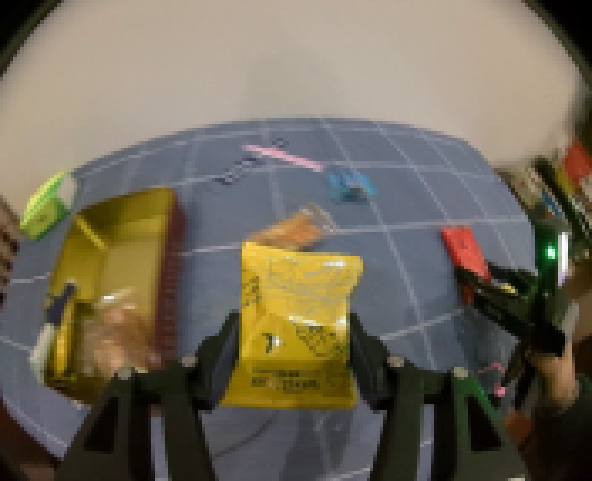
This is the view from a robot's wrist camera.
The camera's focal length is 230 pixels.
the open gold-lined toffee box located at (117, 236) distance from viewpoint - 0.242 m.
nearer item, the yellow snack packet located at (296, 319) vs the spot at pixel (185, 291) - The yellow snack packet located at (296, 319).
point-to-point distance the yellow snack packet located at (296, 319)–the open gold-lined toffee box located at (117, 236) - 0.282 m.
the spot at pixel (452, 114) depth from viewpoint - 0.395 m.
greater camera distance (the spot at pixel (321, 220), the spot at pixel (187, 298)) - The spot at pixel (321, 220).
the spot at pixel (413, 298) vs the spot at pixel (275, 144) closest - The spot at pixel (413, 298).
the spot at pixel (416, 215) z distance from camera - 0.279 m.
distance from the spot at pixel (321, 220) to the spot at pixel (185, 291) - 0.170 m.
